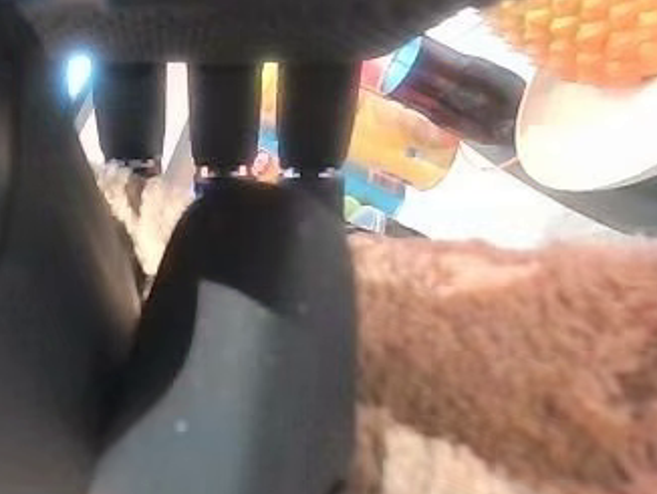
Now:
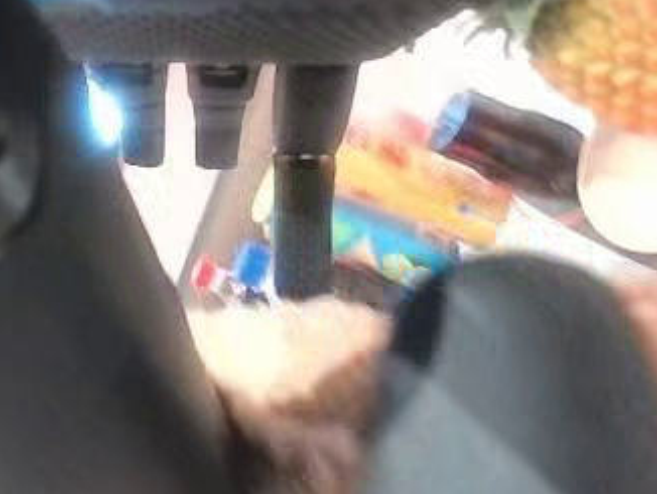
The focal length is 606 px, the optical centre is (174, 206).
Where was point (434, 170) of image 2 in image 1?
[386, 115]
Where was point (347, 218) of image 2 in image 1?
hidden
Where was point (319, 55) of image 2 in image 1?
on the gripper
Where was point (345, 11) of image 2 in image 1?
on the gripper
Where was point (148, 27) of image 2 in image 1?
on the gripper
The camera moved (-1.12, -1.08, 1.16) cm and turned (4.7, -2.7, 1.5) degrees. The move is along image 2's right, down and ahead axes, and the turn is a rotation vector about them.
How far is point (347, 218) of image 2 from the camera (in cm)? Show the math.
Same point in image 1: hidden, so can't triangulate
Depth by eye ≈ 59.2 cm
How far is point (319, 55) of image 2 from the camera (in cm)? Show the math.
Same point in image 1: it moves with the camera, so can't triangulate
Depth by eye ≈ 8.1 cm
